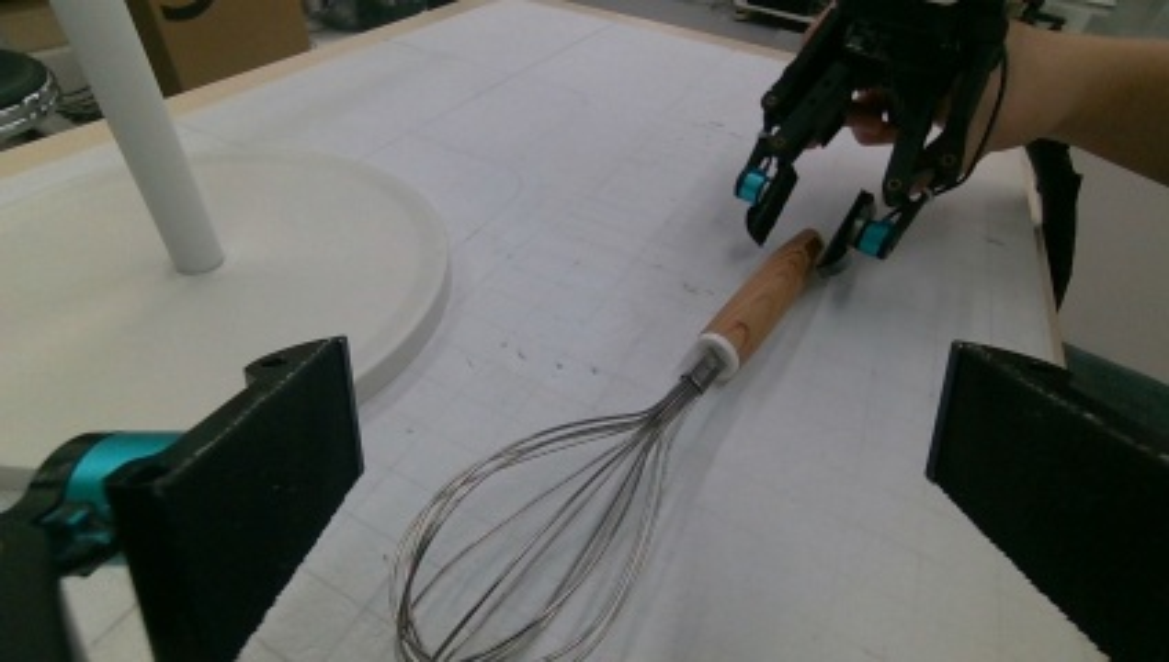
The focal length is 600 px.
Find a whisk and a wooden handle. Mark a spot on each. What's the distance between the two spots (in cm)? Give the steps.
Whisk: at (522, 558), depth ~ 18.3 cm
Wooden handle: at (748, 315), depth ~ 24.3 cm
Difference in the image plane ~ 11.4 cm
Depth difference = 24.3 - 18.3 = 6.0 cm
Total distance = sqrt(difference in the image plane**2 + depth difference**2) = sqrt(11.4**2 + 6.0**2) = 12.9 cm
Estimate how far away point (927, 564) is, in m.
0.19
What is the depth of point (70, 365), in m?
0.21
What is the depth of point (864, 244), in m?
0.28
